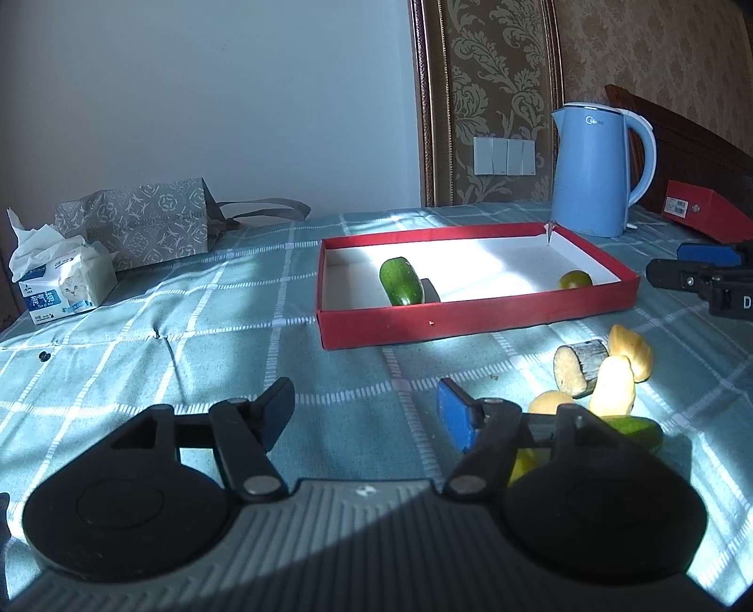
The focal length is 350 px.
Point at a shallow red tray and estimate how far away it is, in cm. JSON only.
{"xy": [476, 317], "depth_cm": 26.2}
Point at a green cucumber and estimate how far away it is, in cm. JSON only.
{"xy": [401, 281], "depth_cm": 29.9}
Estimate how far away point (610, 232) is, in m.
0.49
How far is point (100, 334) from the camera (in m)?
0.30
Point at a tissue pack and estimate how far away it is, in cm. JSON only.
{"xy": [64, 285], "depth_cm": 32.8}
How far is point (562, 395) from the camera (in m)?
0.17
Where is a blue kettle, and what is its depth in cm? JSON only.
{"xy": [594, 170], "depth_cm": 47.0}
